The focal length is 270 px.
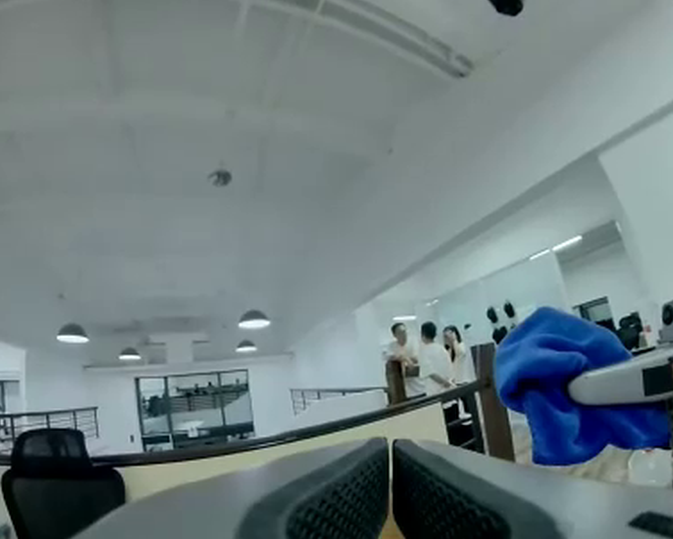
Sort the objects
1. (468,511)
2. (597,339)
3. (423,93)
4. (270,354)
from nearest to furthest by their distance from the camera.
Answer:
(468,511)
(597,339)
(423,93)
(270,354)

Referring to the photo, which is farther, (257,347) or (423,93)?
(257,347)

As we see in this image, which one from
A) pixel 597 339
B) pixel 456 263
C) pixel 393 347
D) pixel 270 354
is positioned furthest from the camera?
pixel 270 354

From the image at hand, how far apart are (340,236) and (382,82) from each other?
2.09m

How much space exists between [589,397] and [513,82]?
7.550 feet

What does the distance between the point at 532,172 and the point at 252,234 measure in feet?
12.14

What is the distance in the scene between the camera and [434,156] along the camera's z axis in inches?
90.60

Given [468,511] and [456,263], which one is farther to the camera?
[456,263]

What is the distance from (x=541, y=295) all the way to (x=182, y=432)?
8022 millimetres

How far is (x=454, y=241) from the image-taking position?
2166 mm

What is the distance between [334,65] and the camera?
211.0 centimetres

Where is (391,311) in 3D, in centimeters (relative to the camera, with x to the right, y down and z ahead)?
(97.4, 74.0, 465.3)

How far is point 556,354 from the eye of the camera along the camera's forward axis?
0.14 meters

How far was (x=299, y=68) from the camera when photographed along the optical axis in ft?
6.96

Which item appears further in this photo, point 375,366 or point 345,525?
point 375,366

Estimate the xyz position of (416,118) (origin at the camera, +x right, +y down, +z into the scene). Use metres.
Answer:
(0.759, -1.558, 2.524)

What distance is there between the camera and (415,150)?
8.337 feet

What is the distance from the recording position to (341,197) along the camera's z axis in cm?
373.7

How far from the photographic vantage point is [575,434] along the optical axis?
115 mm

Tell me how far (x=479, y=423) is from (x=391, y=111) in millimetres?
2957

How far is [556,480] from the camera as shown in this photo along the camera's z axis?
4.4 cm

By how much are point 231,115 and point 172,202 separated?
4.890ft

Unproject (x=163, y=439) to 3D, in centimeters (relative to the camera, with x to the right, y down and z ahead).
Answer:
(-441.8, 394.4, 541.4)
